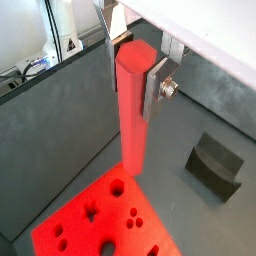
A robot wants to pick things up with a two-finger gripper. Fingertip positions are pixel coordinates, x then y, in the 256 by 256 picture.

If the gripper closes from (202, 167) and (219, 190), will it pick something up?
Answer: No

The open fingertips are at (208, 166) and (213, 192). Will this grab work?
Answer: Yes

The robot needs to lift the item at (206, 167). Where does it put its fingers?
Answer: [[225, 173], [228, 202]]

